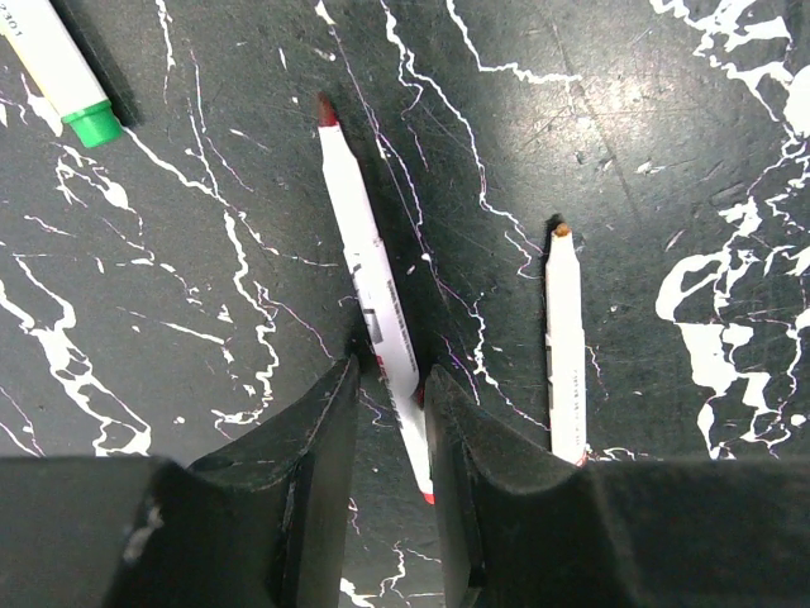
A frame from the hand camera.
How far does the TCP still need to travel forward to reach the level of the red-tipped pen at <327, 119>?
A) 0.035 m B) 0.019 m C) 0.127 m D) 0.067 m
B)

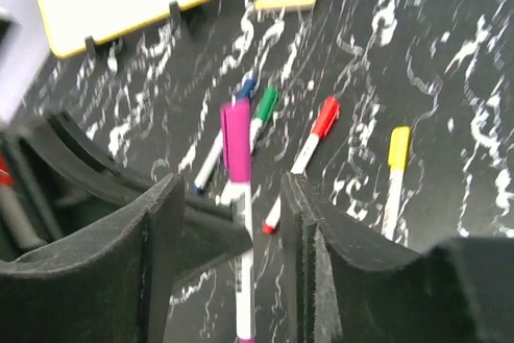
How far does the TCP still need to travel forward to reach the level of the magenta-purple pen cap at <236, 115>?
A) 0.025 m B) 0.052 m C) 0.012 m
B)

